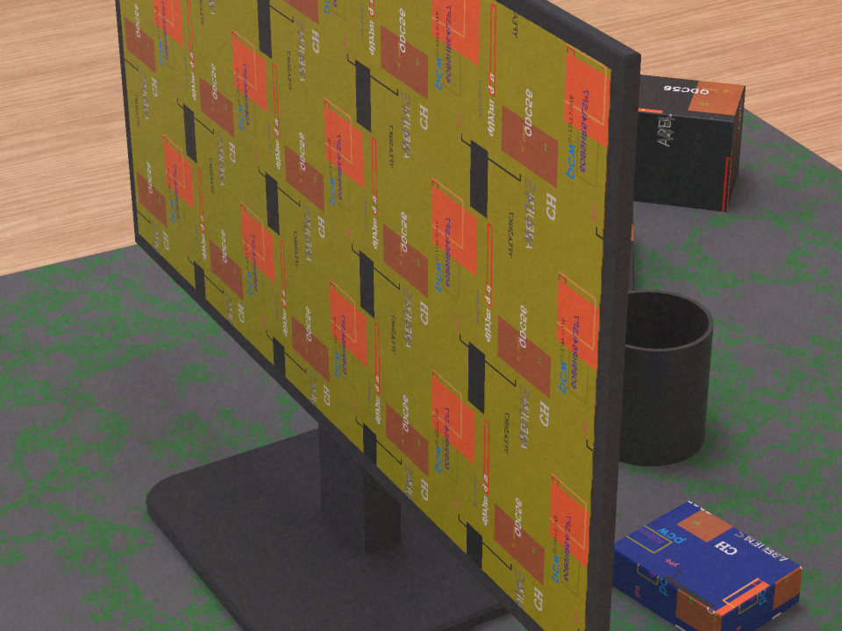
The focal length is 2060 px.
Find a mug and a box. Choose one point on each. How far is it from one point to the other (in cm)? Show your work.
Mug: pixel (665, 378), depth ≈ 129.7 cm
Box: pixel (704, 572), depth ≈ 118.9 cm
Offset in the image plane ≈ 11.0 cm
Depth offset = 129.7 − 118.9 = 10.8 cm
Total distance = √(offset in the image plane² + depth offset²) = √(11.0² + 10.8²) = 15.4 cm
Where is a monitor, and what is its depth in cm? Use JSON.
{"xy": [396, 298], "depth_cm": 108.0}
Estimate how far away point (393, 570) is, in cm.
122.0
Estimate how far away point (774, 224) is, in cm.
161.8
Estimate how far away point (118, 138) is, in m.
3.24
